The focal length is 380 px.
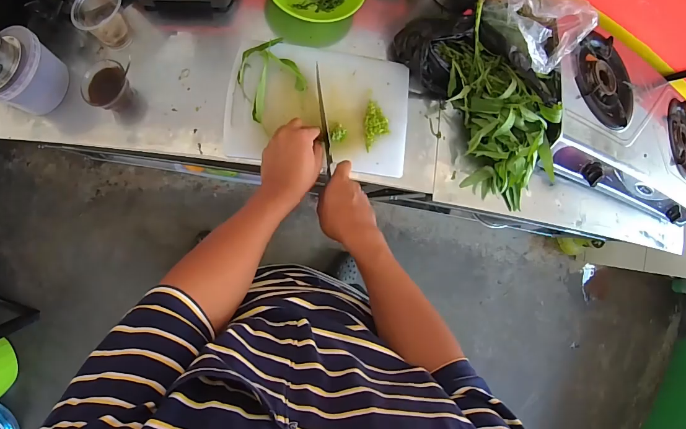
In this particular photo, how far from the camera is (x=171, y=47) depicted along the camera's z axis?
0.569m

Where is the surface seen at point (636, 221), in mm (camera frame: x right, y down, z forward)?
(770, 13, 768)

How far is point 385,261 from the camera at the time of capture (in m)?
0.476

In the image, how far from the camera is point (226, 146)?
0.585 metres

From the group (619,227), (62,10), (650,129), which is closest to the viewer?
(62,10)

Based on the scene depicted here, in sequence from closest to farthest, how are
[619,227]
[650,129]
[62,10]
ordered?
[62,10] → [650,129] → [619,227]

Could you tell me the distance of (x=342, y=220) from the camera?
0.516 m

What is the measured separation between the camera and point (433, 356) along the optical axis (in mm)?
414

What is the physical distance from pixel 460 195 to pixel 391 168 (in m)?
0.146

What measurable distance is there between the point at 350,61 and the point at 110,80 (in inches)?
15.74

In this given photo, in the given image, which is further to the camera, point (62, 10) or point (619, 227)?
point (619, 227)

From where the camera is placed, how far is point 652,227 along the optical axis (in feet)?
2.554

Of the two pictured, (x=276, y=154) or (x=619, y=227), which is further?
(x=619, y=227)

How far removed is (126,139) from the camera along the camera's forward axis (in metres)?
0.556

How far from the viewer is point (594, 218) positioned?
75.2 centimetres

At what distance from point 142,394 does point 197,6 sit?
0.627 metres

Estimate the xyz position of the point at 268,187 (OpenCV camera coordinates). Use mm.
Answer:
(-98, -37, 497)

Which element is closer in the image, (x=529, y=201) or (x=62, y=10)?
(x=62, y=10)

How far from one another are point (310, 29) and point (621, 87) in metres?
0.683

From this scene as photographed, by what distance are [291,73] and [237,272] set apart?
0.354 metres

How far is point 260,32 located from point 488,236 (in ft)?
4.213

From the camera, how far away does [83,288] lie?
120.2cm

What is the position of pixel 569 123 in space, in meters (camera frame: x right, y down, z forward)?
(0.429, -0.168, 0.608)
